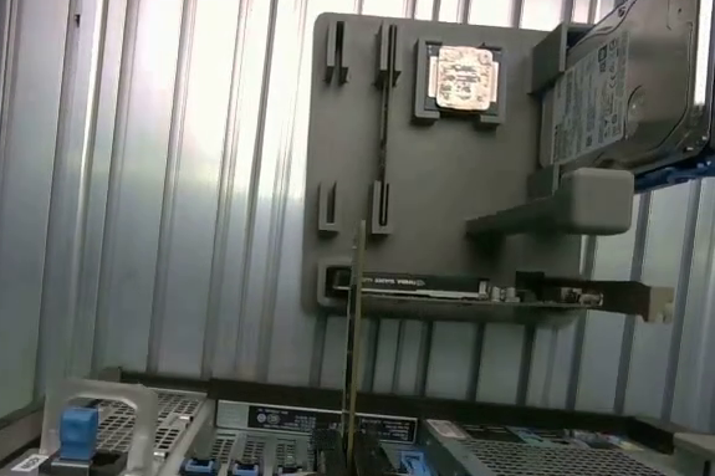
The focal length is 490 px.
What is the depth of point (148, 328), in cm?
34.8
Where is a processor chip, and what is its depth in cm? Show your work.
Location: (464, 68)
Edges: (465, 47), (465, 109)
Apparent span = 109 - 47 = 62 px
Physical span: about 4.4 cm
Depth = focal length * physical span / apparent span = 490 * 4.4 / 62 = 34.8 cm
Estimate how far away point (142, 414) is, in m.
0.22
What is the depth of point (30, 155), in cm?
34.2
